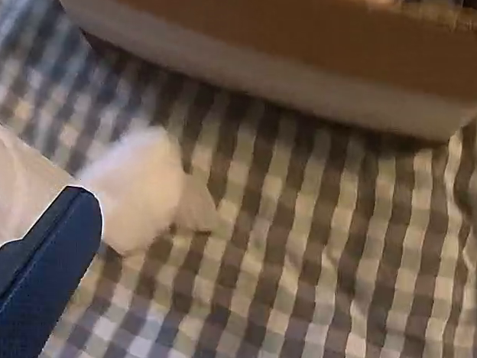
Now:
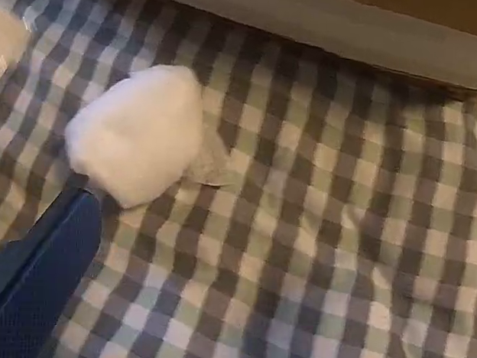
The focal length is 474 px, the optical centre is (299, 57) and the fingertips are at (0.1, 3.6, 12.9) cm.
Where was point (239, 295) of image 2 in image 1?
[230, 328]
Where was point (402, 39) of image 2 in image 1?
[369, 101]
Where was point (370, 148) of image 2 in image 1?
[346, 196]
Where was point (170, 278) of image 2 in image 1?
[169, 314]
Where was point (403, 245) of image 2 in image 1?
[377, 282]
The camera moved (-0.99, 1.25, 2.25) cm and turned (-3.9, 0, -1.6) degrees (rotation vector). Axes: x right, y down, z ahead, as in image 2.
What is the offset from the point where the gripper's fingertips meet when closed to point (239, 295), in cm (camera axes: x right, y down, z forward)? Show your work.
Same point in image 1: (230, 328)
Lens distortion: too large to triangulate
Depth ≈ 16.0 cm
Right of the camera ≈ -2.2 cm
Down from the camera ≈ 8.9 cm
Offset = (right, down, depth) − fingertips = (-2.2, 8.9, 16.0) − (0.1, 3.6, 12.9) = (-2.3, 5.3, 3.1) cm
If I closed now, would that point be between the fingertips? no
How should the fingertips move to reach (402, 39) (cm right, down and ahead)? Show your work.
Same point in image 1: (369, 101)
Lens distortion: small
Corrected for the turn = (369, 101) rotated by (3.9, 0, 1.6) degrees = (368, 71)
Shift in x = 368 − 402 = -34 px
Pixels from centre = 368 − 299 = 69 px
Depth = (focal length × move right − pixels from centre × move ahead) ÷ shift = (474 × (-0.99) − 69 × 2.25) ÷ (-34) = (-469.26 − 155.25) ÷ (-34) = -624.51 ÷ (-34) = 18.4 cm
Right of the camera = (x − centre x) × depth ÷ focal length = (402 − 299) × 18.4 ÷ 474 = 4.0 cm
Down from the camera = (y − centre y) × depth ÷ focal length = (39 − 57) × 18.4 ÷ 474 = -0.7 cm
Offset = (right, down, depth) − fingertips = (4.0, -0.7, 18.4) − (0.1, 3.6, 12.9) = (3.9, -4.3, 5.5) cm
If I closed now, would that point be between the fingertips? no
